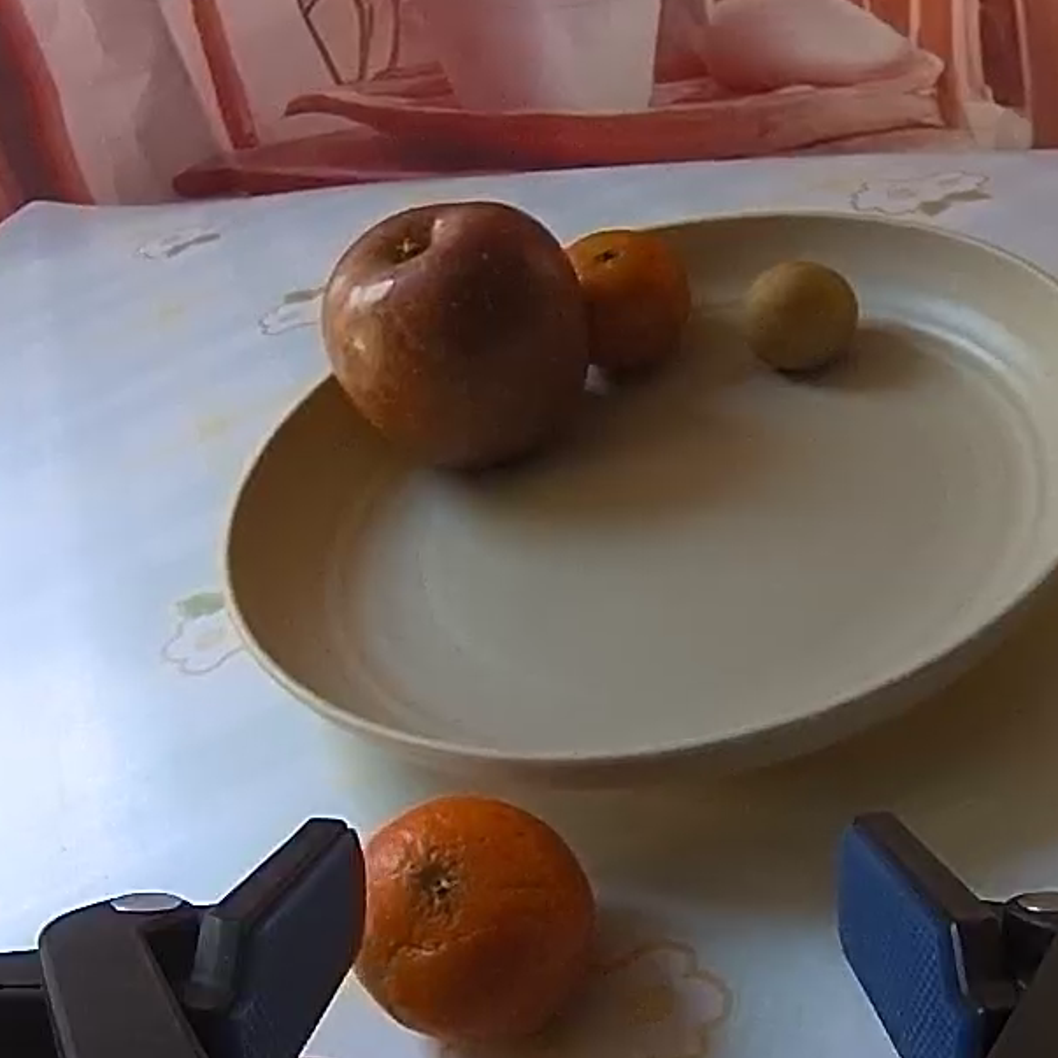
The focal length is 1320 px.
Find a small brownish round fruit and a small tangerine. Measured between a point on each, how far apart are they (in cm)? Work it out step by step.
Small brownish round fruit: pixel (804, 316), depth ≈ 31.1 cm
Small tangerine: pixel (637, 299), depth ≈ 32.7 cm
Difference in the image plane ≈ 4.0 cm
Depth difference = 32.7 − 31.1 = 1.6 cm
Straight-line distance = √(difference in the image plane² + depth difference²) = √(4.0² + 1.6²) = 4.3 cm
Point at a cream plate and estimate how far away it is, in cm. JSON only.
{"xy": [485, 641], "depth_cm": 27.0}
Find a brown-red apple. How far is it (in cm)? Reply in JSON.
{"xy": [457, 334], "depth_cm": 28.5}
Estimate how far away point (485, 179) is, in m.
0.505
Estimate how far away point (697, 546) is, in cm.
27.8
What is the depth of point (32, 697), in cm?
29.7
